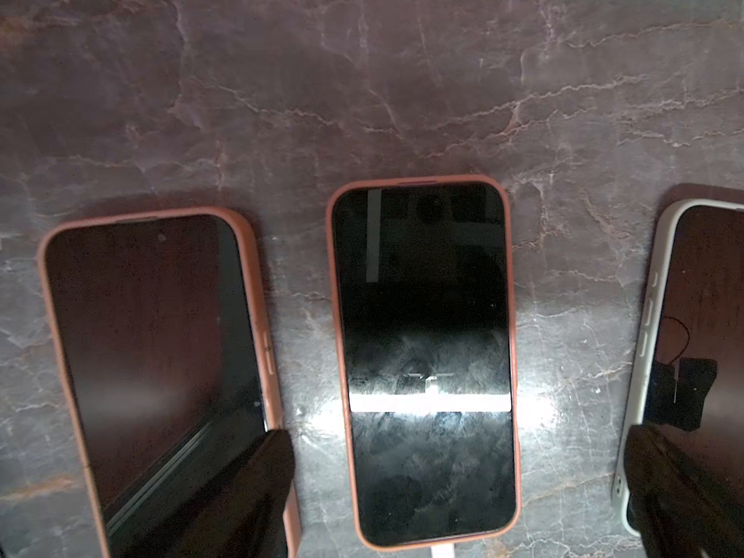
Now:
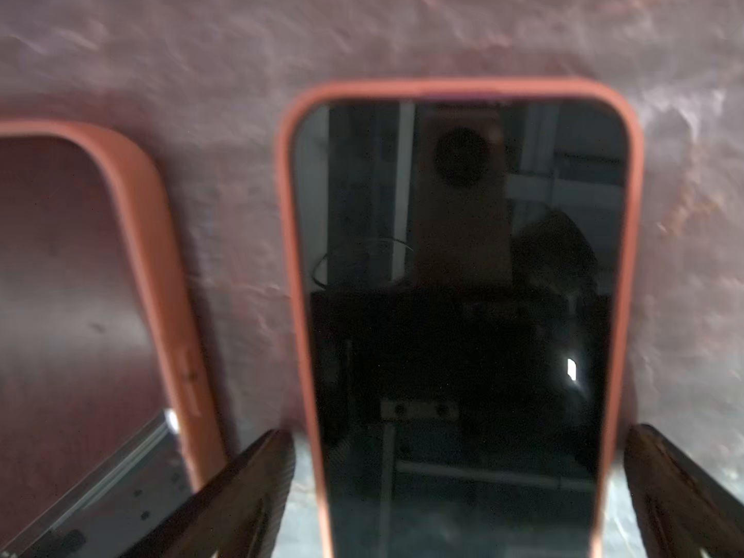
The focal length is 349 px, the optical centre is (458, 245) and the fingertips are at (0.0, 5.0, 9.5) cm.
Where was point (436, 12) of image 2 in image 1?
[404, 142]
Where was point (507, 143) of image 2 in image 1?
[451, 203]
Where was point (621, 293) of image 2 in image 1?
[513, 280]
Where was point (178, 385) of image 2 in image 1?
[262, 352]
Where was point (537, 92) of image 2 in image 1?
[456, 181]
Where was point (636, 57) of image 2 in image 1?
[506, 159]
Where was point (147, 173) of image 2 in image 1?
[249, 231]
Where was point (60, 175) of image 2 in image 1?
[200, 235]
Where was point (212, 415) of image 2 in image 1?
[276, 375]
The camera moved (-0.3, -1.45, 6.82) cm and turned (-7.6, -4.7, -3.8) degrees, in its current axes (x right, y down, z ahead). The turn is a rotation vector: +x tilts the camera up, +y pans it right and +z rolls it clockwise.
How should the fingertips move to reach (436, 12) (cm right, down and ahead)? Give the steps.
Match in image 1: (404, 142)
Lens distortion: small
With the camera's turn undone = (404, 142) rotated by (7.6, 4.7, 3.8) degrees = (440, 88)
Shift in y = 88 − 12 = 76 px
Pixels from centre = 88 − 245 = -157 px
Depth = (focal length × move down − pixels from centre × move ahead) / shift = (349 × (-1.45) − (-157) × 6.82) / 76 = (-506.05 − (-1070.74)) / 76 = 564.69 / 76 = 7.4 cm
Right of the camera ≈ -0.5 cm
Down from the camera ≈ -4.7 cm
From the fingertips = (right, down, depth) − fingertips = (-0.5, -4.7, 7.4) − (0.0, 5.0, 9.5) = (-0.5, -9.7, -2.1) cm
Between the fingers? no
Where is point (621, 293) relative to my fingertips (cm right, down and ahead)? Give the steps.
Match in image 1: (513, 280)
Lens distortion: small
With the camera's turn undone = (513, 280) rotated by (7.6, 4.7, 3.8) degrees = (541, 238)
Shift in x = 541 − 621 = -80 px
Pixels from centre = 541 − 458 = 83 px
Depth = (focal length × move right − pixels from centre × move ahead) / shift = (349 × (-0.3) − 83 × 6.82) / (-80) = (-104.7 − 566.06) / (-80) = -670.76 / (-80) = 8.4 cm
Right of the camera = (x − centre x) × depth / focal length = (621 − 458) × 8.4 / 349 = 3.9 cm
Down from the camera = (y − centre y) × depth / focal length = (293 − 245) × 8.4 / 349 = 1.2 cm
From the fingertips = (right, down, depth) − fingertips = (3.9, 1.2, 8.4) − (0.0, 5.0, 9.5) = (3.9, -3.8, -1.1) cm
Between the fingers? no
